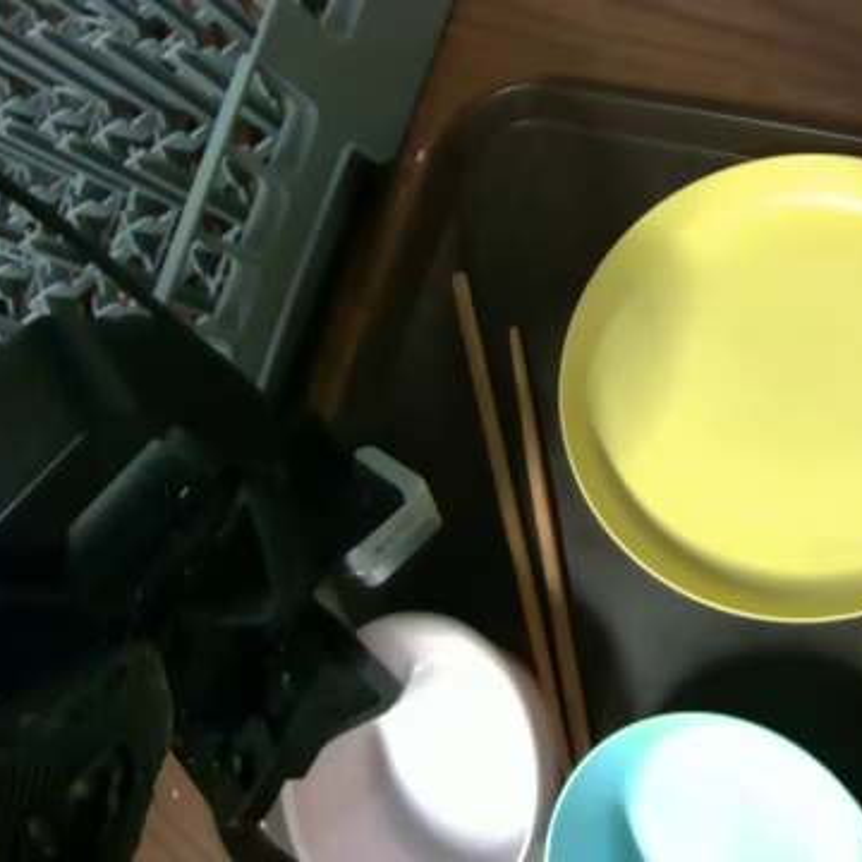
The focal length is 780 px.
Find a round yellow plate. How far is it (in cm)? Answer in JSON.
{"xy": [812, 367], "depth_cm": 31.7}
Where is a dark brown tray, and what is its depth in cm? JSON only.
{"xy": [561, 156], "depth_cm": 37.8}
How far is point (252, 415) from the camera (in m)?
0.225
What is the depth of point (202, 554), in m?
0.214
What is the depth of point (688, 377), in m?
0.336
